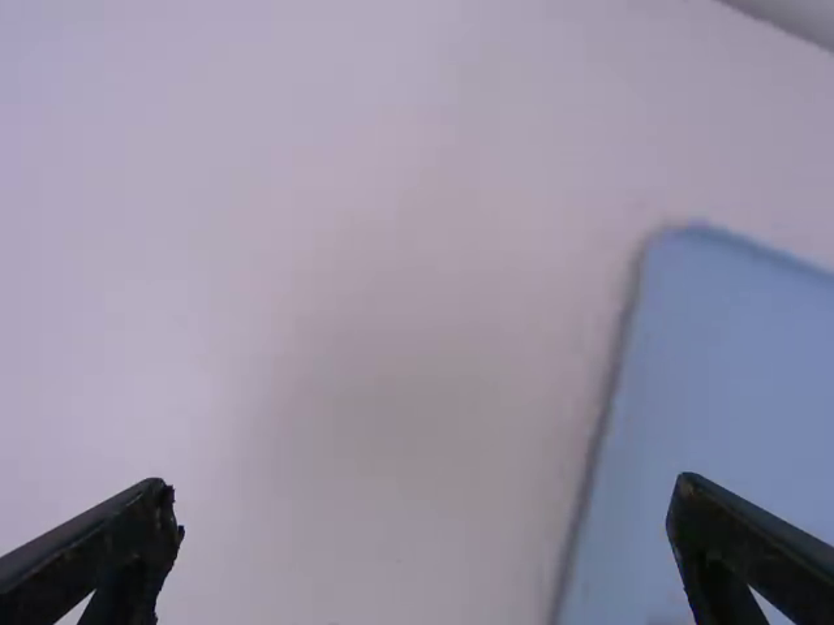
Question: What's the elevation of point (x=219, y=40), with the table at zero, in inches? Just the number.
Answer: 0.0

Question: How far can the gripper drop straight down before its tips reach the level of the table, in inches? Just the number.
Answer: 5.8

